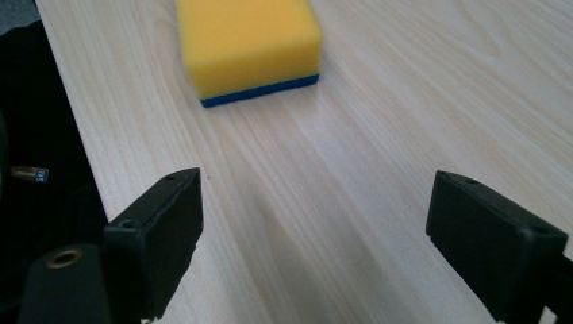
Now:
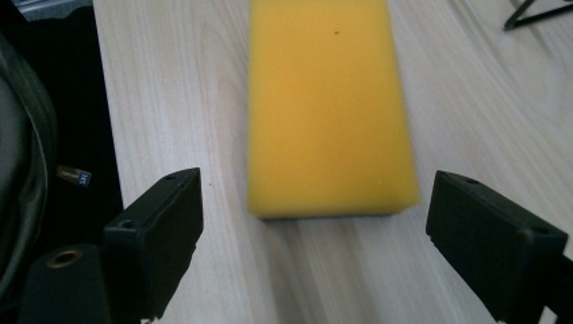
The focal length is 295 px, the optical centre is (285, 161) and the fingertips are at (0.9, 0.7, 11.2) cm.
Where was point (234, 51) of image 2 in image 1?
[163, 1]
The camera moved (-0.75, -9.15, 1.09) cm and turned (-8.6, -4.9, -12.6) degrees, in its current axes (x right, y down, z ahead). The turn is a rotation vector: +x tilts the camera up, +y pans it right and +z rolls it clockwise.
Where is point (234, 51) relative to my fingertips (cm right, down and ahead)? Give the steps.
In image 1: (163, 1)
Lens distortion: small
Without the rotation = (163, 1) rotated by (8.6, 4.9, 12.6) degrees = (226, -79)
Disparity in y = -79 - 51 = -130 px
Pixels from centre = -79 - 161 = -240 px
Depth = (focal length * move down - pixels from centre * move ahead) / disparity = (295 * (-9.15) - (-240) * 1.09) / (-130) = (-2699.25 - (-261.6)) / (-130) = -2437.65 / (-130) = 18.8 cm
Right of the camera = (x - centre x) * depth / focal length = (234 - 285) * 18.8 / 295 = -3.3 cm
Down from the camera = (y - centre y) * depth / focal length = (51 - 161) * 18.8 / 295 = -7.0 cm
From the fingertips = (right, down, depth) - fingertips = (-3.3, -7.0, 18.8) - (0.9, 0.7, 11.2) = (-4.2, -7.7, 7.6) cm
Would the fingertips close on that exact spot? no
